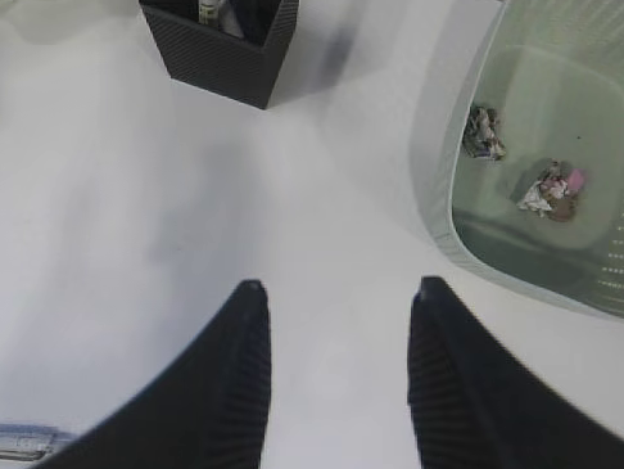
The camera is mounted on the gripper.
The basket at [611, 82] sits 41.7 cm from the gripper's fingertips.
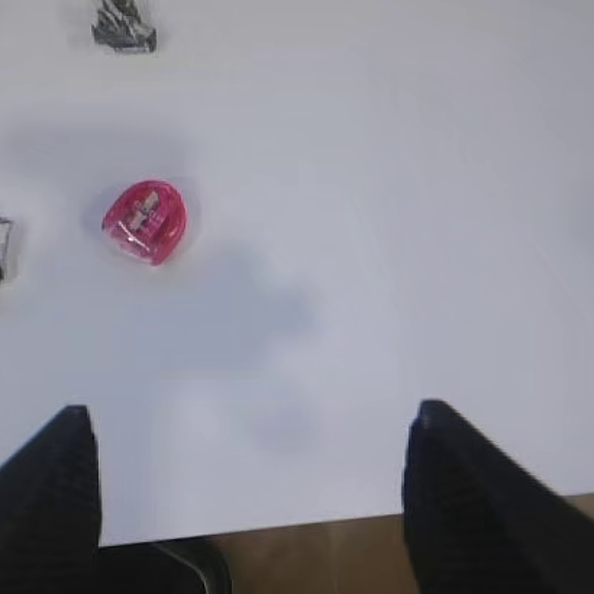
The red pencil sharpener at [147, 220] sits 24.8 cm from the gripper's fingertips.
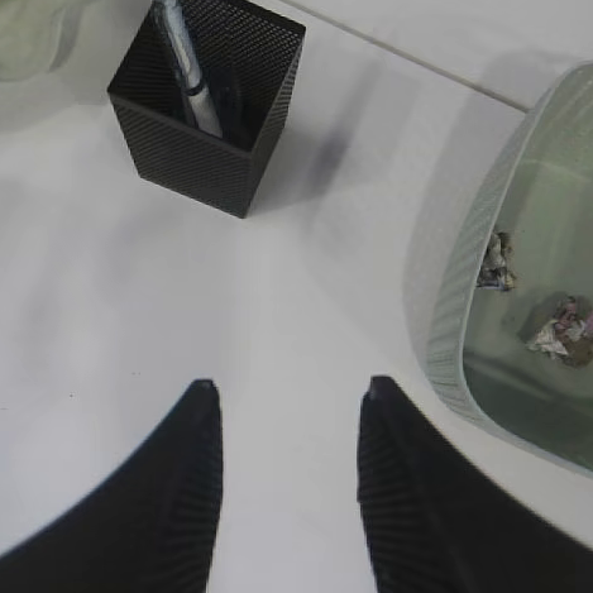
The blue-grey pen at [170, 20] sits 22.4 cm from the gripper's fingertips.
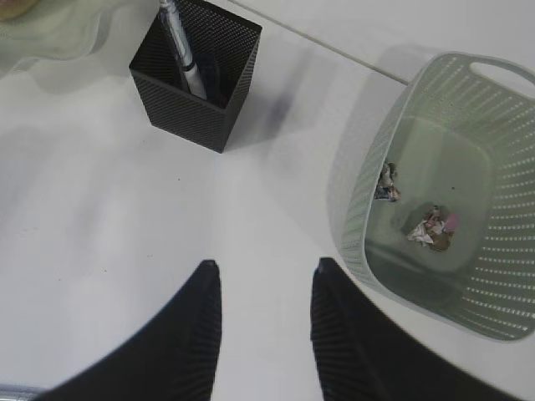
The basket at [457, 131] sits 36.1 cm from the gripper's fingertips.
